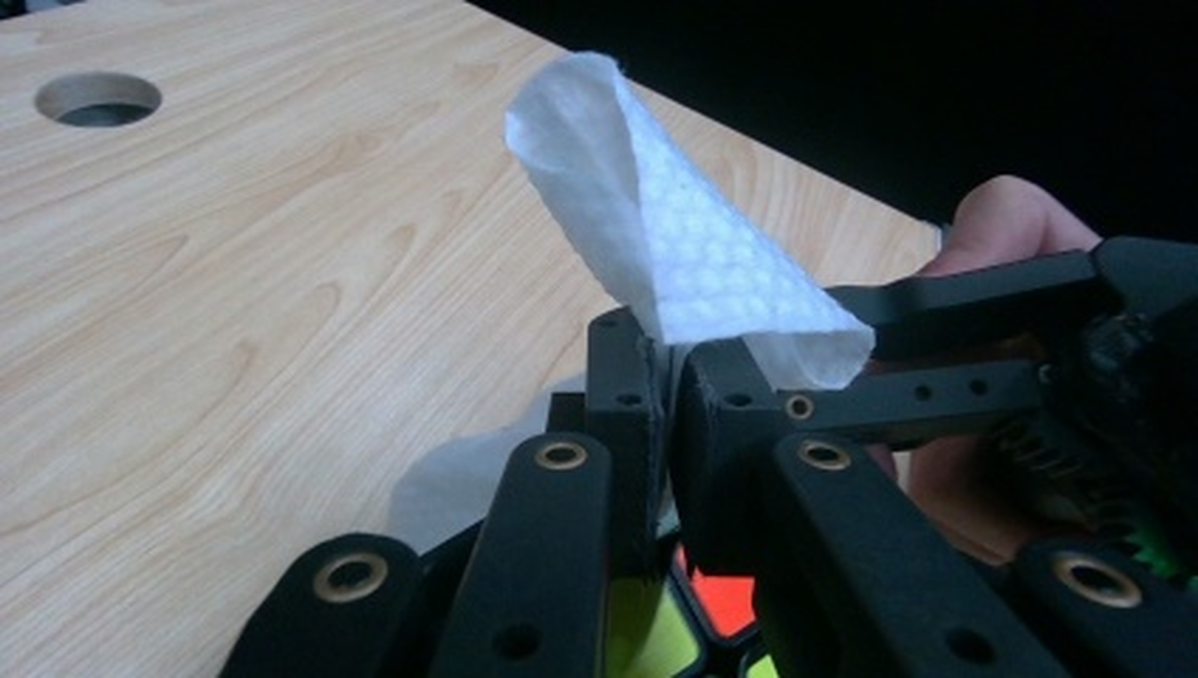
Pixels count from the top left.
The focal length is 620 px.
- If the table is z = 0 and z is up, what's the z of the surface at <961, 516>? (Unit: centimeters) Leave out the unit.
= 7.2
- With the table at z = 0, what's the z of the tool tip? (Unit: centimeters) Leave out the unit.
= 11.3
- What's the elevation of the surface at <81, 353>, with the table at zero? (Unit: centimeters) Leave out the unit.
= 0.0
